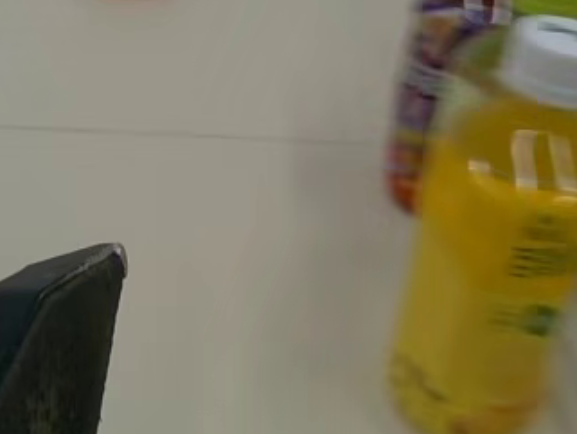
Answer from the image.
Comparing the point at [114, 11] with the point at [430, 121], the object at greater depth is the point at [114, 11].
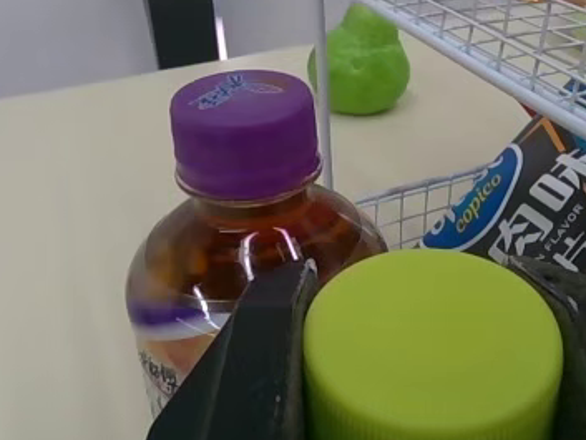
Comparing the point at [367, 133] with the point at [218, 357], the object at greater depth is the point at [367, 133].
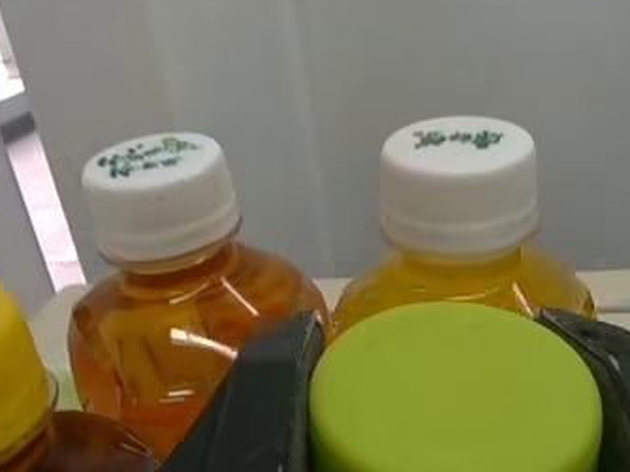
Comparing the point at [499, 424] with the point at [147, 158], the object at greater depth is the point at [147, 158].
